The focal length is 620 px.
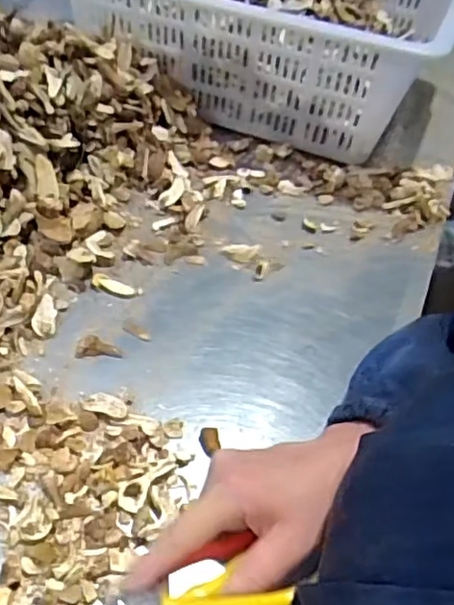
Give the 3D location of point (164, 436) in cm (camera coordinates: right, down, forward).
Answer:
(-5.4, 11.5, 52.6)

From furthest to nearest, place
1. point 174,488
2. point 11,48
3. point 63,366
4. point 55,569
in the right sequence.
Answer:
1. point 11,48
2. point 63,366
3. point 174,488
4. point 55,569

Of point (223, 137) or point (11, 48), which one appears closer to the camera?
point (11, 48)

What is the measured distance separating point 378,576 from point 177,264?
47.6 cm

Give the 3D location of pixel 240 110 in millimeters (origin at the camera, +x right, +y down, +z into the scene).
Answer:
(17, -267, 871)

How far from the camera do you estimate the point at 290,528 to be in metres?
0.33

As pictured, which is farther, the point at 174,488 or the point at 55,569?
the point at 174,488

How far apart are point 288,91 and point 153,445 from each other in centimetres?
52.0

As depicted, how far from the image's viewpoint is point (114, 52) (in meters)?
0.80

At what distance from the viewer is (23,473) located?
48.0 centimetres

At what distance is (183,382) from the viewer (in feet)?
1.90

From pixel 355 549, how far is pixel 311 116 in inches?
26.09

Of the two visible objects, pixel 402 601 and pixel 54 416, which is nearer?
pixel 402 601

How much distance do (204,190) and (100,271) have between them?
199 mm

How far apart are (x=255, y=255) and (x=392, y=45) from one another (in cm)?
28.3

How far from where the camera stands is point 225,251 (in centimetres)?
71.6

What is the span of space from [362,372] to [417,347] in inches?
1.53

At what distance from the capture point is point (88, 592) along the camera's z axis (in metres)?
0.43

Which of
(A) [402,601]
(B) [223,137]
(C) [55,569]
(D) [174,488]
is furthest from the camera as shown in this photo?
(B) [223,137]

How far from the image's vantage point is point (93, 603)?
42.1 cm

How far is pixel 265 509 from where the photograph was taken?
1.085 ft

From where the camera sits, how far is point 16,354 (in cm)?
56.5

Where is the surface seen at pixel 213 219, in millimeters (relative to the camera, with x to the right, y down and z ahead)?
(-19, -100, 754)
